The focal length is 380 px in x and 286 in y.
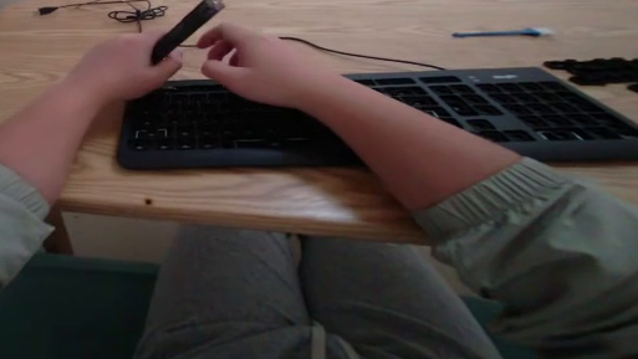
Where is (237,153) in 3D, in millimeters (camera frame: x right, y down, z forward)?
(-62, -23, 335)

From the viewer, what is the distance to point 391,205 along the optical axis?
1.113 ft

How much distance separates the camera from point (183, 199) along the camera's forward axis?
30.2cm

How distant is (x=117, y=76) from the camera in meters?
0.288

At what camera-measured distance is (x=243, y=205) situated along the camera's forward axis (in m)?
0.312

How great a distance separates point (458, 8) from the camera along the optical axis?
0.683 metres

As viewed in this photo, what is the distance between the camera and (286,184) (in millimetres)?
330

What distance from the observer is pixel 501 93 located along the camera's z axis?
44.2 cm

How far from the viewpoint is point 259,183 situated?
0.326 metres

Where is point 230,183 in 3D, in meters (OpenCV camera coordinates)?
(-0.065, 0.009, 0.321)

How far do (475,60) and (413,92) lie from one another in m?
0.136

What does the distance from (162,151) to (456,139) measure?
0.207 m

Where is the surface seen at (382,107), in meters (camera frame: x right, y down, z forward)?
(0.044, -0.063, 0.297)

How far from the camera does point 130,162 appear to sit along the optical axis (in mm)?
306
